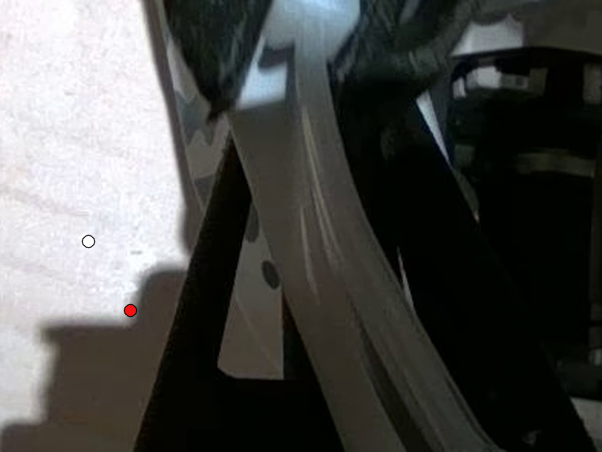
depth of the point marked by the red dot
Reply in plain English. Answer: Looks like 0.261 metres.
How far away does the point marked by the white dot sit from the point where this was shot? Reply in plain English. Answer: It's 0.260 metres away.
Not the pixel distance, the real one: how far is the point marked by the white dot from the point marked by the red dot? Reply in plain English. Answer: Roughly 0.021 metres.
